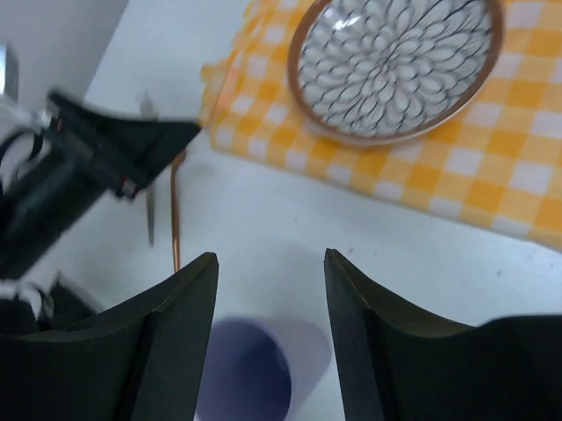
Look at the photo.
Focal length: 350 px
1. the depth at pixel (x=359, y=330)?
I'd say 8.0cm.
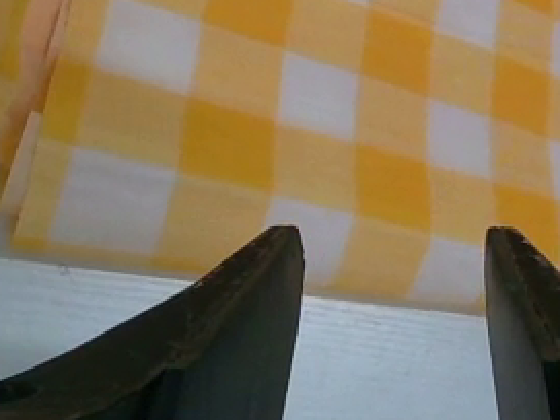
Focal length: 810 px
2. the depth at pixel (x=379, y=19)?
I'd say 26.4cm.
